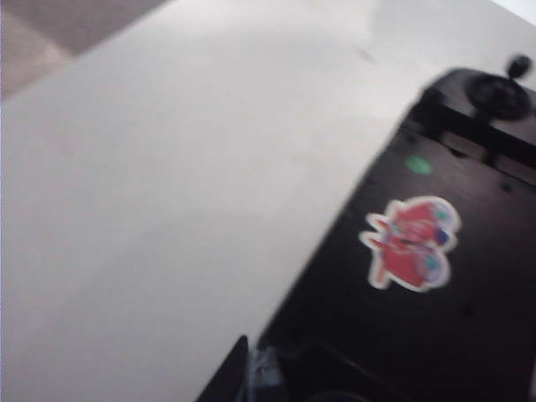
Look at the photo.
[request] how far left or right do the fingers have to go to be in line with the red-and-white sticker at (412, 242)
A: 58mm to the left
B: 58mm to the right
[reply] B: 58mm to the right
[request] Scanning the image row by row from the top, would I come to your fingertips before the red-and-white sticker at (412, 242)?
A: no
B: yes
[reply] A: no
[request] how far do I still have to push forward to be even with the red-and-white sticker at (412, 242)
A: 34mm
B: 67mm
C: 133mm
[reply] B: 67mm
